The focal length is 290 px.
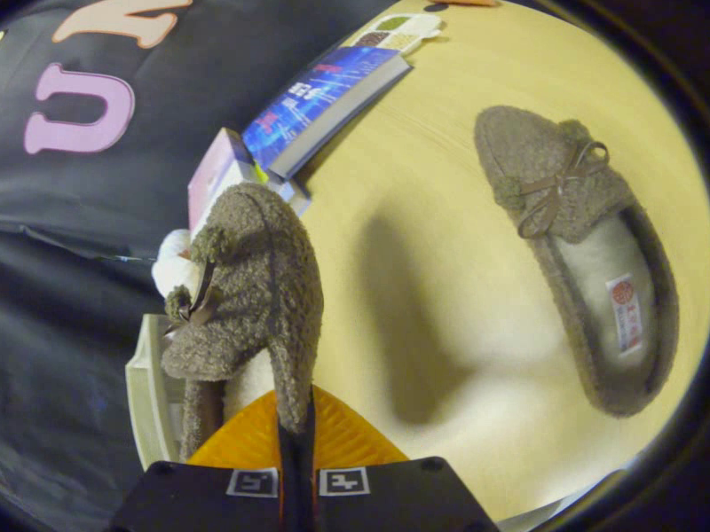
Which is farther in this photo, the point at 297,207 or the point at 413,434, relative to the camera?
the point at 297,207

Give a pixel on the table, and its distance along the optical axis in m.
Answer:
(435, 305), 0.231 m

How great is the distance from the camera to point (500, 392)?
0.173 m

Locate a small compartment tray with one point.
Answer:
(399, 32)

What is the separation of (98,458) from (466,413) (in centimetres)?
80.4

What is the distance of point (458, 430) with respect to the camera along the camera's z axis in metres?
0.182

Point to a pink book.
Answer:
[213, 176]

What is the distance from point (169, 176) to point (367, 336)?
775 millimetres

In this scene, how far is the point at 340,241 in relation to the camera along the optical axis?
32.4 centimetres

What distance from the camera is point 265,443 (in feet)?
0.272

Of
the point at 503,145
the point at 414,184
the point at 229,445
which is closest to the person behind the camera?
the point at 229,445

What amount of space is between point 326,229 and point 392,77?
0.255 meters

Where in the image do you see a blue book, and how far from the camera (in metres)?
(328, 97), 0.316 metres

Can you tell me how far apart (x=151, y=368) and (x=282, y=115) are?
0.408 meters

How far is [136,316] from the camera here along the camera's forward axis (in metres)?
0.709

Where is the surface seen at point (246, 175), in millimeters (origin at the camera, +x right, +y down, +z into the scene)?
(-131, -134, 332)

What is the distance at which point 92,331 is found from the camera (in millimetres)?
563

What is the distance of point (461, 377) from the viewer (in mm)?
198

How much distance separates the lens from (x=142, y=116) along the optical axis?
0.496 meters

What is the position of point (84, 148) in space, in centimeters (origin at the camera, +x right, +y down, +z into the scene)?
(-70.2, -39.6, 46.6)

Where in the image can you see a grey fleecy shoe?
[248, 296]

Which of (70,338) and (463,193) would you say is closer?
(463,193)

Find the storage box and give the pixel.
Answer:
(149, 394)
